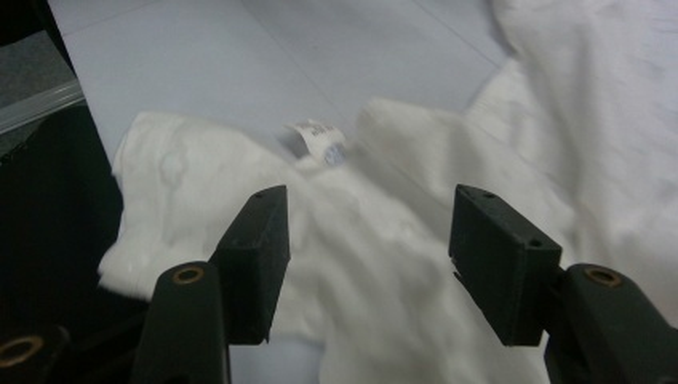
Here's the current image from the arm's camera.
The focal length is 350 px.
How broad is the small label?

~2 centimeters

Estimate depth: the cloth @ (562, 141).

~17 centimeters

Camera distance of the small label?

~17 centimeters

